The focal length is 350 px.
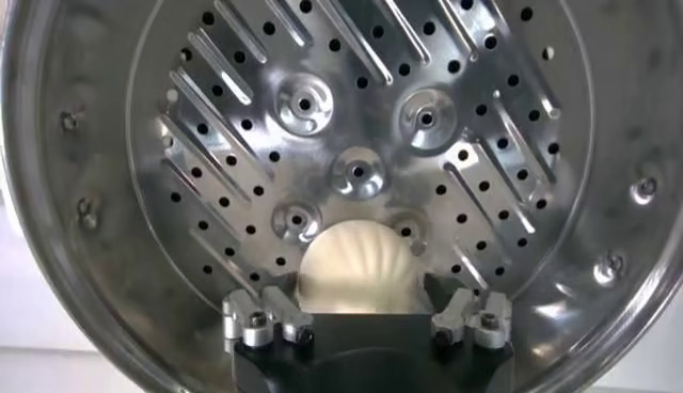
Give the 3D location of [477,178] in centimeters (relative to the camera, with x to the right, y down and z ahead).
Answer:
(8.3, -1.2, 21.9)

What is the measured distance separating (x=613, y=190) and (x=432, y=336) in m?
0.137

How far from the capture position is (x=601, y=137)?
198mm

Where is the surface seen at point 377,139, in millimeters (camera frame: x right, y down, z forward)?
(19, -35, 212)

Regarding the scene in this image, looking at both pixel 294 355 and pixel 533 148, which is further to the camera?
pixel 533 148

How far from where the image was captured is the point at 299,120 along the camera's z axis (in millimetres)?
209

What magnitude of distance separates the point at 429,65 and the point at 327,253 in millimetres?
129

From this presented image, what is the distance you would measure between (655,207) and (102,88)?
28.0 cm

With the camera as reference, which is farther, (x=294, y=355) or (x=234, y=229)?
(x=234, y=229)

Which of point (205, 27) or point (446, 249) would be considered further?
point (446, 249)

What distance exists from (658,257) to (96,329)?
0.270 metres

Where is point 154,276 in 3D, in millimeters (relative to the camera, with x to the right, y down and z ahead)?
(-118, 48, 214)

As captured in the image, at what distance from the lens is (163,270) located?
222mm

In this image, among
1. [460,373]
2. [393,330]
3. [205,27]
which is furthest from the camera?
[205,27]

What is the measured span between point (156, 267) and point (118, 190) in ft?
0.172

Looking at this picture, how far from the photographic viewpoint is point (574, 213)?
0.220 m

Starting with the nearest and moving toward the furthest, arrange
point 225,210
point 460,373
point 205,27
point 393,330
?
point 460,373 → point 393,330 → point 205,27 → point 225,210

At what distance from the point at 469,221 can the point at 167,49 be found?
0.207 m

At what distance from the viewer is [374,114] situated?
0.208 m

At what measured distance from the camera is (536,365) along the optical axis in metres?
0.190

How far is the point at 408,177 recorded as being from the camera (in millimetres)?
219

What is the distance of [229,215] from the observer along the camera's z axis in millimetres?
228

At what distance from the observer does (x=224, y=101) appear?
205mm
